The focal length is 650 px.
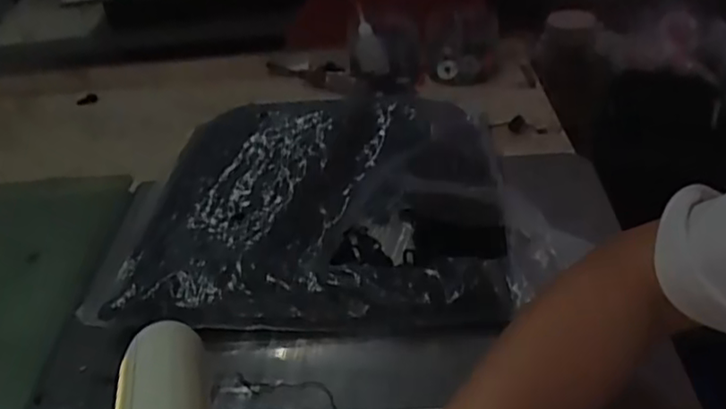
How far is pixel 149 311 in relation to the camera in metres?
0.432

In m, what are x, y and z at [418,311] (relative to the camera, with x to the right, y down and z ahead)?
(0.037, 0.071, 0.429)

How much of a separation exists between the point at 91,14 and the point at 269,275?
2.990 feet

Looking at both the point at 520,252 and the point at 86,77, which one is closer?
the point at 520,252

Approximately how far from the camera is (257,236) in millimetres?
462

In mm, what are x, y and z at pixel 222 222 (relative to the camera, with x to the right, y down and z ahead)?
(-102, 13, 474)

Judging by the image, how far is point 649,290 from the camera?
31.6cm

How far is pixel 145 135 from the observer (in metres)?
0.667

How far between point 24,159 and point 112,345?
0.318m

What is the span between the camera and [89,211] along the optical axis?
563 mm

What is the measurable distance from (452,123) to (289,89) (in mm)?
239

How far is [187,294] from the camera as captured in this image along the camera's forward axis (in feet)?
1.430

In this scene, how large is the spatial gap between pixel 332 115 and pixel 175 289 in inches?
8.39

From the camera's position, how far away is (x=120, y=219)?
56.5cm

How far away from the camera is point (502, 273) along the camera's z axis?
432mm

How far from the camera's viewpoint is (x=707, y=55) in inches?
40.67

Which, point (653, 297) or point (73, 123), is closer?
point (653, 297)

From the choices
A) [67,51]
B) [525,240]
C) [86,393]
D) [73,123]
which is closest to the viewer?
[86,393]

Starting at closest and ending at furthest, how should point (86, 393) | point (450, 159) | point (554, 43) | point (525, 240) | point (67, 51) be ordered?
point (86, 393) < point (525, 240) < point (450, 159) < point (554, 43) < point (67, 51)

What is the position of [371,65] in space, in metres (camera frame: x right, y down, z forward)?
(0.010, -0.153, 0.714)

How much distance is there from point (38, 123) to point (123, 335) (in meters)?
0.387

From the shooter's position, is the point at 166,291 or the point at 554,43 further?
the point at 554,43

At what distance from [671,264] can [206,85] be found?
57.3cm
